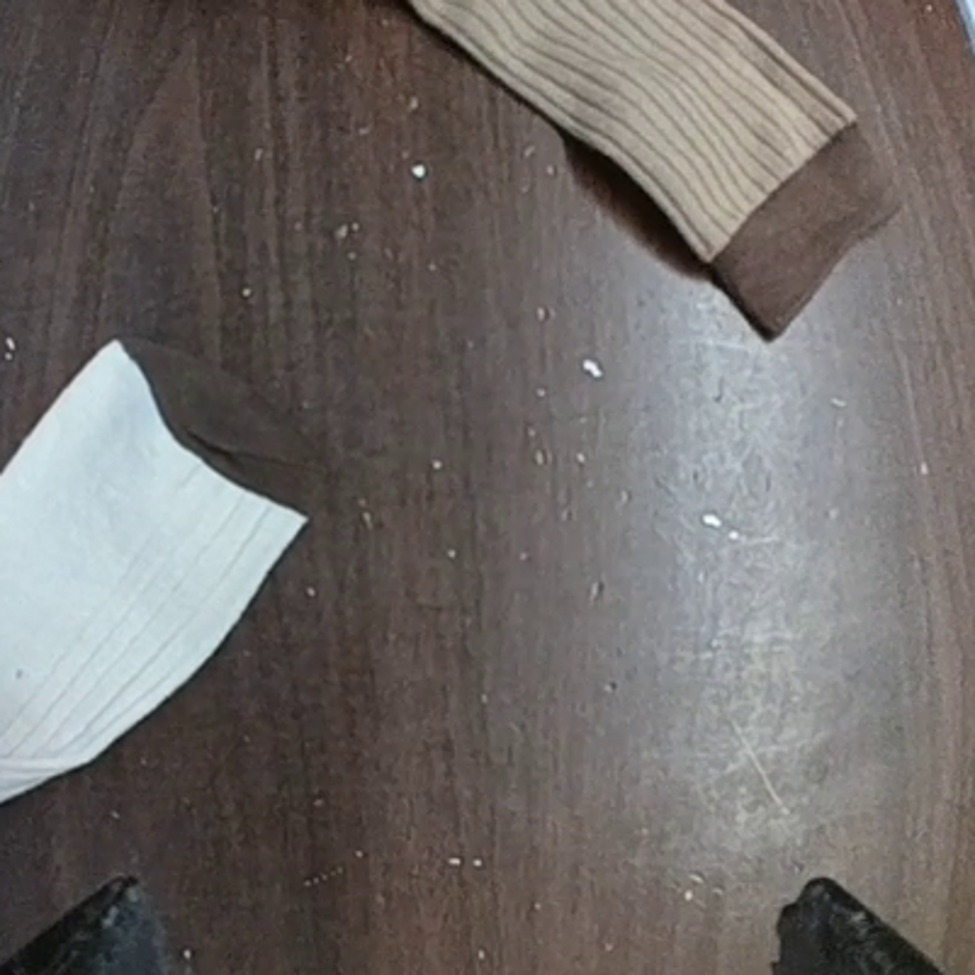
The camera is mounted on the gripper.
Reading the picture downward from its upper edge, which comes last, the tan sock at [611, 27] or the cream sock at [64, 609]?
the cream sock
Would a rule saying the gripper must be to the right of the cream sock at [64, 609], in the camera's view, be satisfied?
yes
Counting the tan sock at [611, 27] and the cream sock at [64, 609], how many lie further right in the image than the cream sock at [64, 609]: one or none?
one
